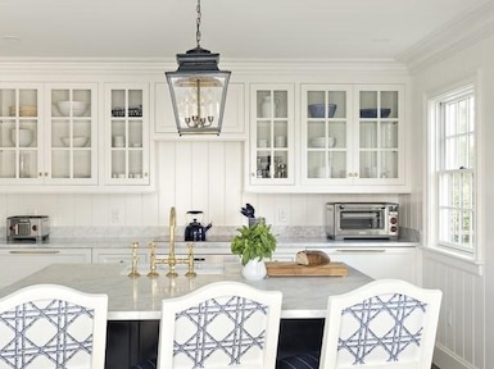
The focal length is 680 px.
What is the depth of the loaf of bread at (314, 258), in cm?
355.5
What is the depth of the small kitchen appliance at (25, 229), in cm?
566.4
